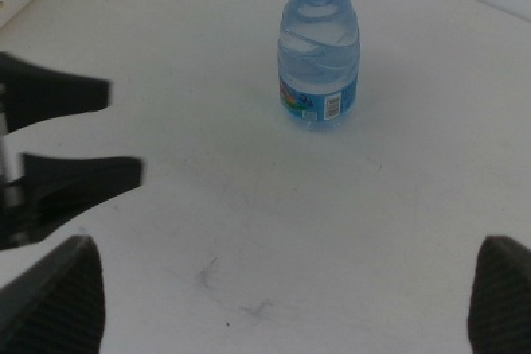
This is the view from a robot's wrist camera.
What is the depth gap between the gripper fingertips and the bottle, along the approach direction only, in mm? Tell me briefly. 320 millimeters ahead.
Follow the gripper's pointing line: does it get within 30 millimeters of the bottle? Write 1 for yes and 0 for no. 0
